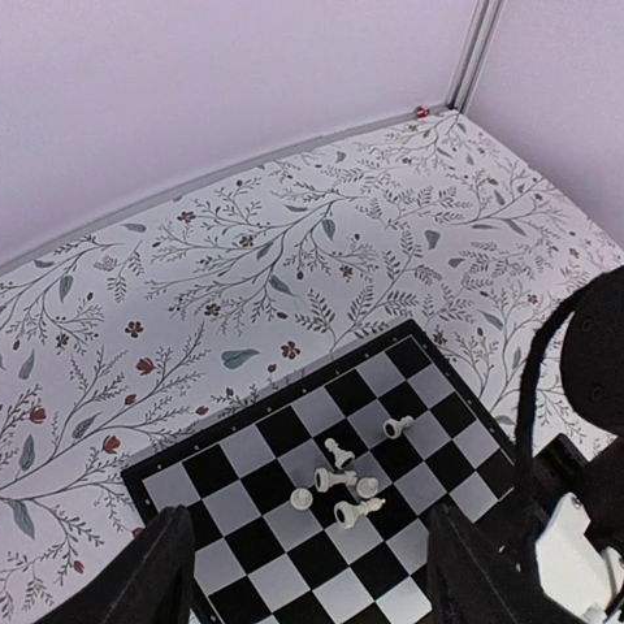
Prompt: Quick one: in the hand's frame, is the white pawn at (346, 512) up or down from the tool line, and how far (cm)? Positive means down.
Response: 16.0

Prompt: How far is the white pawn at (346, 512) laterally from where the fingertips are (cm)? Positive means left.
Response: -2.4

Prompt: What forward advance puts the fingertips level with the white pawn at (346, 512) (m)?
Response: 0.129

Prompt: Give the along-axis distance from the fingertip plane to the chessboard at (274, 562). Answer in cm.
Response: 10.6

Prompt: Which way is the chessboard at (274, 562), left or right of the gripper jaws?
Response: left

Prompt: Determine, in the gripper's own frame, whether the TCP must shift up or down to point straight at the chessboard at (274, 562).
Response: down

